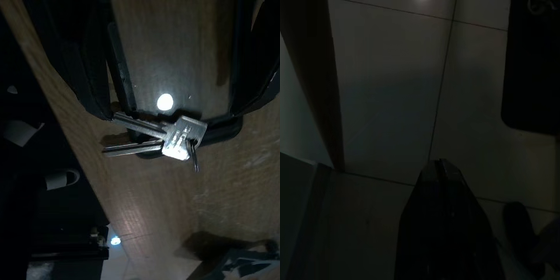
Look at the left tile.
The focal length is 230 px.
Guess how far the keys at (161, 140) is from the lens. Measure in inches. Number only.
5.4
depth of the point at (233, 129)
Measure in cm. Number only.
14.2
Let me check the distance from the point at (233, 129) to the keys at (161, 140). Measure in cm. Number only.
4.7
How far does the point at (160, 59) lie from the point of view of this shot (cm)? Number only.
11.1
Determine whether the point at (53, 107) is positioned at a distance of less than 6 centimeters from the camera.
no
